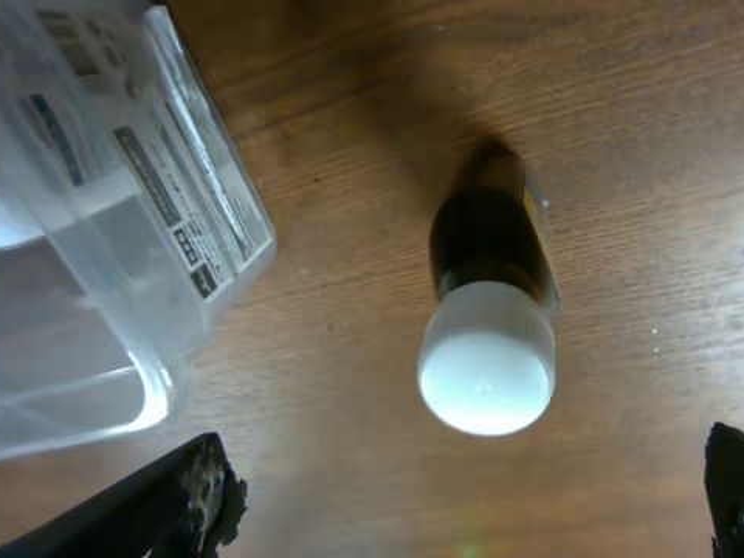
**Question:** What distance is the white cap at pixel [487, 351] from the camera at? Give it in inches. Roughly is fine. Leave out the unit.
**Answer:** 4

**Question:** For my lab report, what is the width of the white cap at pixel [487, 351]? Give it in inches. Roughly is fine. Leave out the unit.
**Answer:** 1

